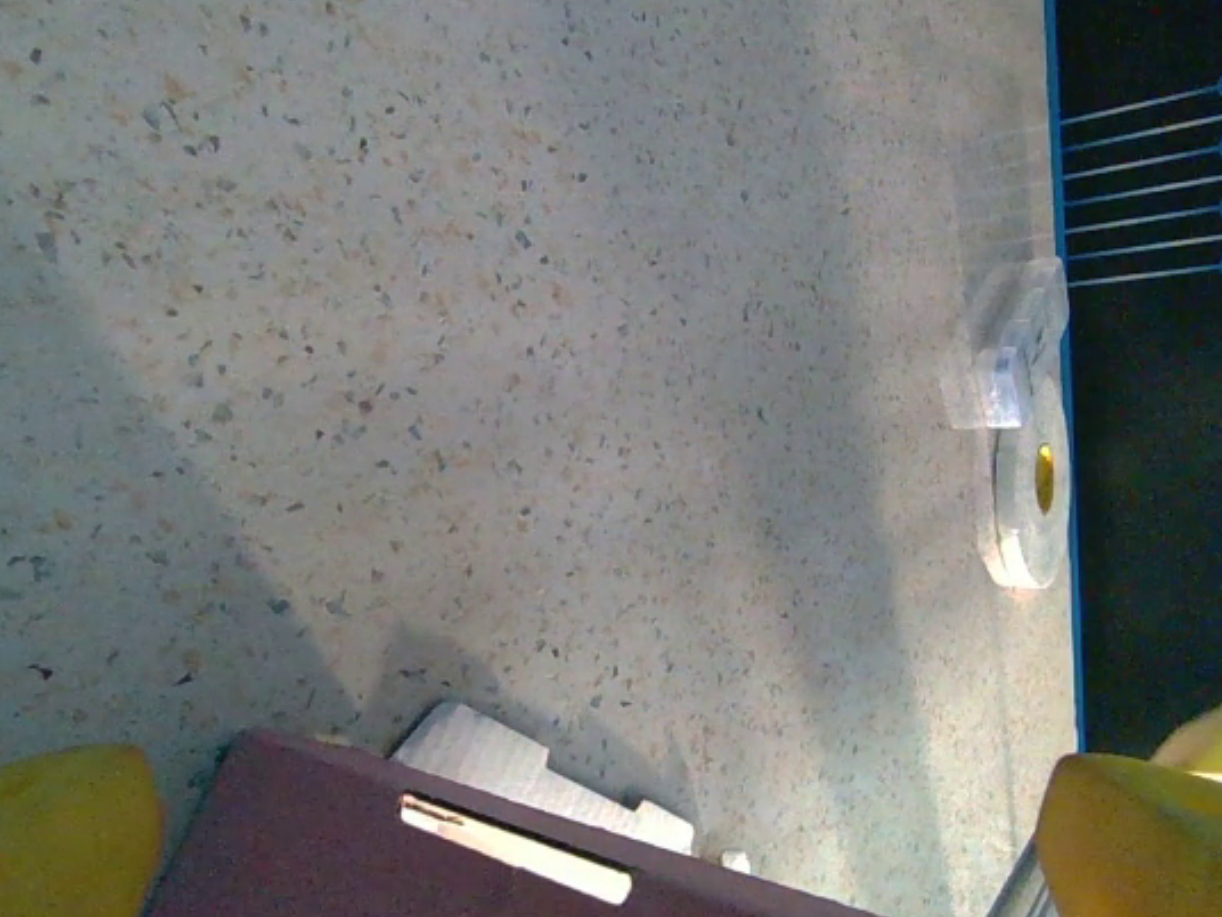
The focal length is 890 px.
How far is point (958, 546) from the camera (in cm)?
42.5
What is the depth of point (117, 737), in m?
0.137
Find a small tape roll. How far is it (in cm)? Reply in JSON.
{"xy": [1029, 480], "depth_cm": 48.3}
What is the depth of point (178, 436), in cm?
14.4
